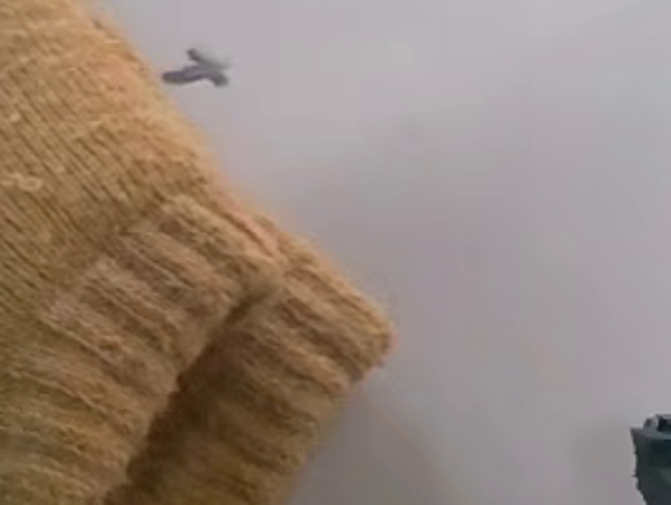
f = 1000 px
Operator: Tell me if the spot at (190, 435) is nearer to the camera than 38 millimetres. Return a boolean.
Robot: False
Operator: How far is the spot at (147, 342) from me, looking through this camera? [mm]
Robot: About 83 millimetres.
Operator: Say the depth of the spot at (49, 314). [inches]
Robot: About 3.2 inches.
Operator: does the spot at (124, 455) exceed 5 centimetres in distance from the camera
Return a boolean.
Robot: True
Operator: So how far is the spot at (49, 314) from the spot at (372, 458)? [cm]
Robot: About 4.1 centimetres.
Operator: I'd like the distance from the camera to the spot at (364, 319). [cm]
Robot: About 9.8 centimetres.
